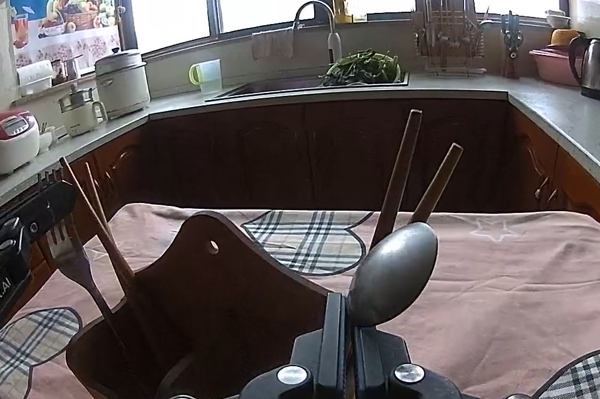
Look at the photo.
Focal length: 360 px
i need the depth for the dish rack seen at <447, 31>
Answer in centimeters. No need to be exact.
approx. 135 centimeters
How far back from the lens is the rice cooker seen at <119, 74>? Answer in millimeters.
approx. 1342 millimeters
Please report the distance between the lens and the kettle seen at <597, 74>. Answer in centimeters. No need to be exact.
approx. 97 centimeters
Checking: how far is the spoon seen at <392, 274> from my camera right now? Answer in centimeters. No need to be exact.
approx. 11 centimeters
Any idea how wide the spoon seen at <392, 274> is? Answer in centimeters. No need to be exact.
approx. 2 centimeters
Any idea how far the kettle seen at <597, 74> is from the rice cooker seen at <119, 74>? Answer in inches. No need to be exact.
approx. 78 inches
